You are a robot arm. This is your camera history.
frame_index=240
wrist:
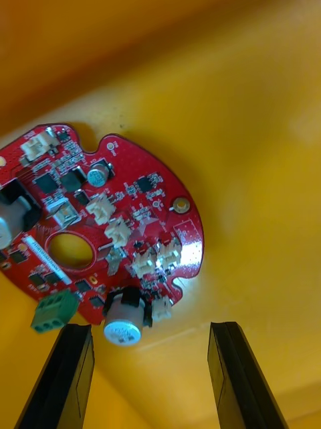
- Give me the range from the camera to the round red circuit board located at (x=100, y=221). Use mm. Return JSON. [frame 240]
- {"estimate_mm": 92}
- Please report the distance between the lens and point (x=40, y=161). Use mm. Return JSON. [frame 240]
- {"estimate_mm": 89}
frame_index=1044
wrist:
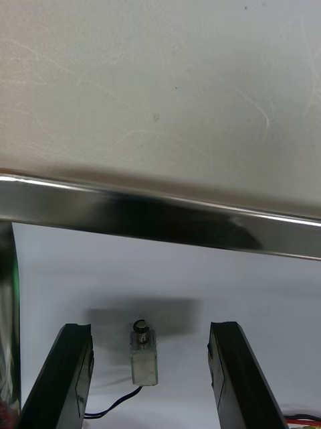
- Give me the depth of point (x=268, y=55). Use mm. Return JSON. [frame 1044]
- {"estimate_mm": 79}
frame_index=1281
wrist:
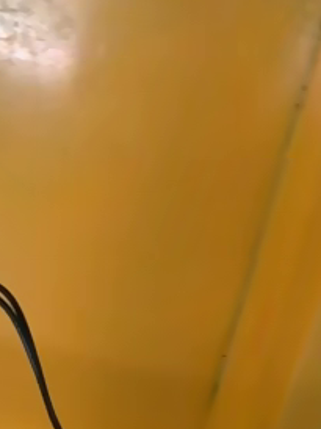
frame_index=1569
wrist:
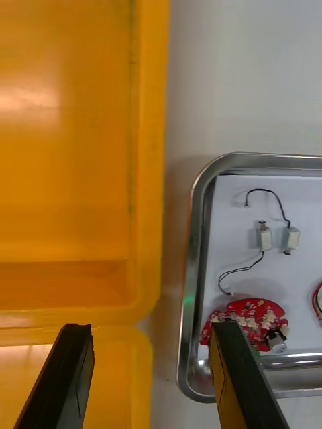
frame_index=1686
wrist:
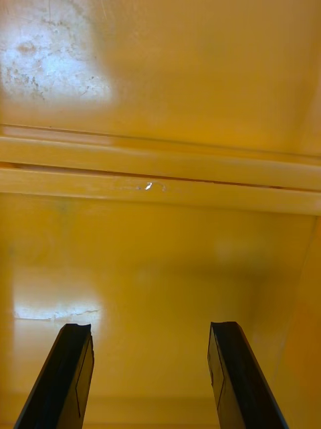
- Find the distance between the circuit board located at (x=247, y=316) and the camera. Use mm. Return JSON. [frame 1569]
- {"estimate_mm": 269}
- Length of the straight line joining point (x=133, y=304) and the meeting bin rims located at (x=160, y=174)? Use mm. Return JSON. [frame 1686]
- {"estimate_mm": 150}
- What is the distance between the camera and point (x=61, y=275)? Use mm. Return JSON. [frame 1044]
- {"estimate_mm": 100}
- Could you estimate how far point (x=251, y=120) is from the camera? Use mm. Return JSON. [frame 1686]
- {"estimate_mm": 211}
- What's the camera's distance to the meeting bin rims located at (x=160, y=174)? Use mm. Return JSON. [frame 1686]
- {"estimate_mm": 155}
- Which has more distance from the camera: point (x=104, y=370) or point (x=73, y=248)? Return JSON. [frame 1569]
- {"estimate": "point (x=104, y=370)"}
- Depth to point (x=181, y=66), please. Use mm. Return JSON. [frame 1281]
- {"estimate_mm": 227}
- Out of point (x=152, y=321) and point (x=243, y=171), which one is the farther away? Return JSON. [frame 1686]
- {"estimate": "point (x=152, y=321)"}
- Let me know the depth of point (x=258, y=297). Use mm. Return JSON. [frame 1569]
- {"estimate_mm": 279}
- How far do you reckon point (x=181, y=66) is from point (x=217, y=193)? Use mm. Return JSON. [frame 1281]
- {"estimate_mm": 49}
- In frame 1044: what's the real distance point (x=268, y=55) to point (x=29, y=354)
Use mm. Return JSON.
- {"estimate_mm": 147}
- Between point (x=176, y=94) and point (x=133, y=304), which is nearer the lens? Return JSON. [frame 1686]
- {"estimate": "point (x=176, y=94)"}
